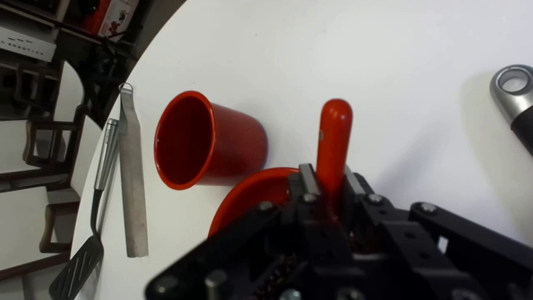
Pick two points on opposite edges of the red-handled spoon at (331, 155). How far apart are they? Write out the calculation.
True size ≈ 1.3 cm
Opposite edges: (317, 154), (346, 157)
Size in the image = sqrt((346 - 317)^2 + (157 - 154)^2) = 29 px
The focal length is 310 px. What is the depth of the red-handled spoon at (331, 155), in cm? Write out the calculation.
Depth = focal length * true size / size in the image = 310 * 1.3 / 29 = 13.9 cm
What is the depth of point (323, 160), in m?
0.145
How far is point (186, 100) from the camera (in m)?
0.292
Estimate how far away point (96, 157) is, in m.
0.598
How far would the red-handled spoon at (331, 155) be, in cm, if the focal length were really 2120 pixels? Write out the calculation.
Depth = focal length * true size / size in the image = 2120 * 1.3 / 29 = 95.0 cm
